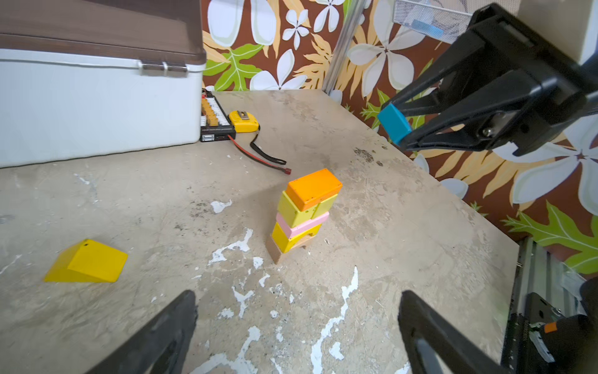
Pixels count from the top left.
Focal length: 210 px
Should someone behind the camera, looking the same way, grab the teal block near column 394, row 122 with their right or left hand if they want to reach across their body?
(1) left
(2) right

(1)

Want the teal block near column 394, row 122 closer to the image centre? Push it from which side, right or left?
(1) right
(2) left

(1)

